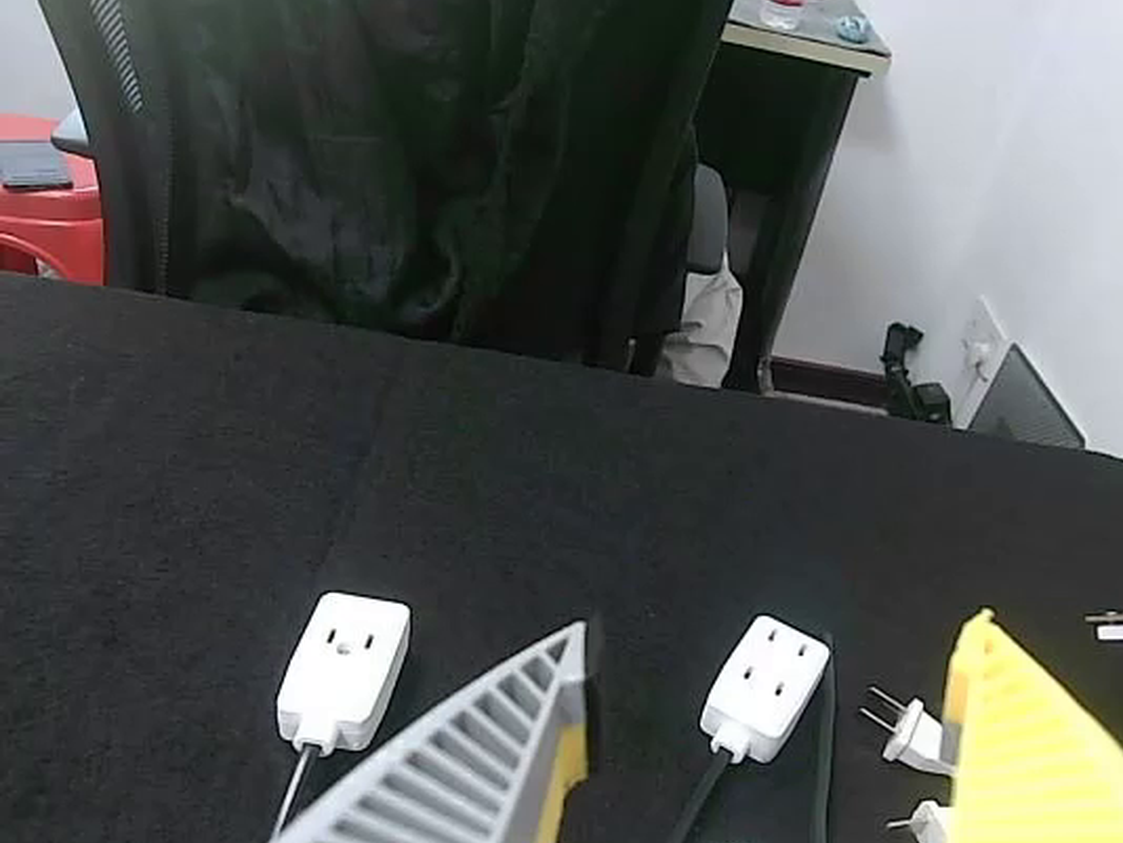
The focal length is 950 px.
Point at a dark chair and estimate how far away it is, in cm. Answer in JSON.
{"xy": [400, 152], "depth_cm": 56.1}
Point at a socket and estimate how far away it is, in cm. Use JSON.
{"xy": [766, 684], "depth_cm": 32.0}
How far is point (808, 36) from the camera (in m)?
1.177
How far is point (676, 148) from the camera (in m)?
0.639
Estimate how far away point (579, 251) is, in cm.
65.6
